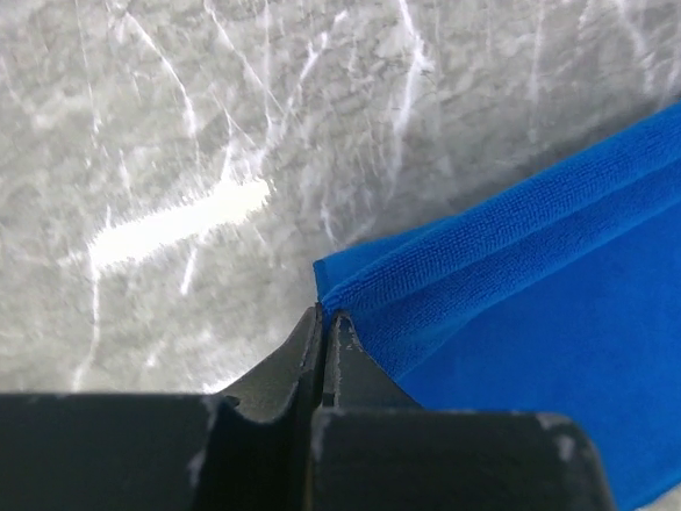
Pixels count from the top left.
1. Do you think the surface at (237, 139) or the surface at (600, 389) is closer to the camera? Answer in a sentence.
Pretty sure it's the surface at (237, 139).
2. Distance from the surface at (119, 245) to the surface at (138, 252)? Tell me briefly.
Roughly 10 millimeters.
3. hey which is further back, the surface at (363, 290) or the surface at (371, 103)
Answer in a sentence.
The surface at (371, 103) sits farther back.
